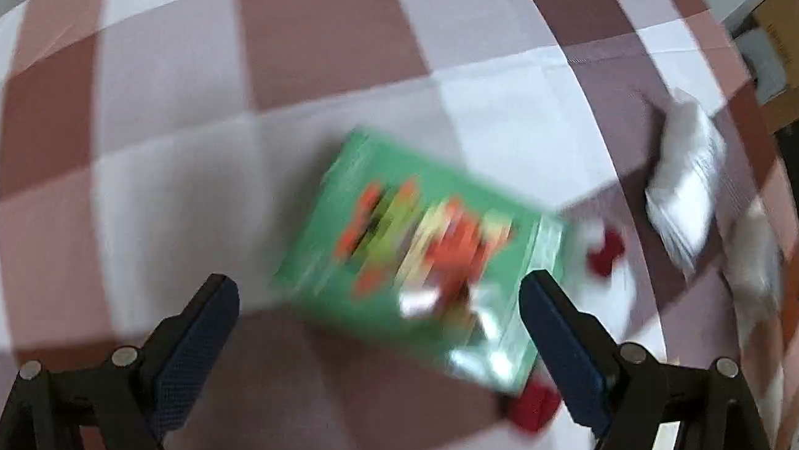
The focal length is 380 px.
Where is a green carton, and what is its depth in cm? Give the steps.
Location: (408, 252)
Edges: (394, 343), (470, 178)
Span in the image = √((470 - 394)² + (343 - 178)²) = 182 px
Real span ≈ 7.1 cm
Distance = focal length × real span / span in the image = 380 × 7.1 / 182 = 14.8 cm
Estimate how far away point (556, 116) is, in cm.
22.0
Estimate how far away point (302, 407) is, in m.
0.16
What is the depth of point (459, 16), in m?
0.23
